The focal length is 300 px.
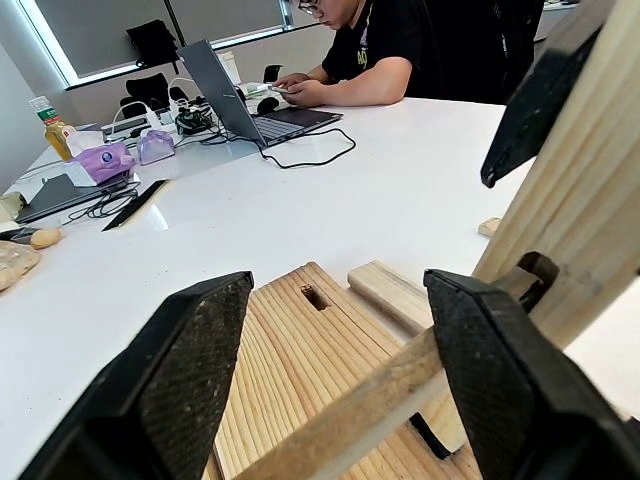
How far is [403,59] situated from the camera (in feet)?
2.719

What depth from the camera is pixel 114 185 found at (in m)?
0.709

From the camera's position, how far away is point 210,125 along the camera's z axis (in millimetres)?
1062

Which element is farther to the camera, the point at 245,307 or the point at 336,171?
the point at 336,171

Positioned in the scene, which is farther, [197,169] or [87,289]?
[197,169]

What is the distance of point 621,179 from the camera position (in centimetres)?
7.3

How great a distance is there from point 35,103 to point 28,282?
556 mm

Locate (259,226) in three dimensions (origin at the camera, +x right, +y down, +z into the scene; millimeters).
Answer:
(-105, -49, 448)

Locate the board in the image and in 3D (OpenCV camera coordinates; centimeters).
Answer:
[299,340], at (-2.4, 6.3, 23.8)

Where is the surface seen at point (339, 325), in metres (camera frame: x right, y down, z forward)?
(0.007, 0.053, 0.242)

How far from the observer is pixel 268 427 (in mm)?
192

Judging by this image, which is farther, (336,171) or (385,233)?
(336,171)

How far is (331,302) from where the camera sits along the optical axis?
0.864ft

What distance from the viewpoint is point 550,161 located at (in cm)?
8.3

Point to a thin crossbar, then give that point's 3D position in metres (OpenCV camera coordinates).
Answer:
(370, 400), at (0.012, 0.041, 0.089)

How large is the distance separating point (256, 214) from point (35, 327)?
1.000 ft

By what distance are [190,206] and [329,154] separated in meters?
0.293

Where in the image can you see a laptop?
(222, 95)

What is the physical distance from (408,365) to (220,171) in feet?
2.275

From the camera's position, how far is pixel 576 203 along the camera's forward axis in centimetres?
8.1
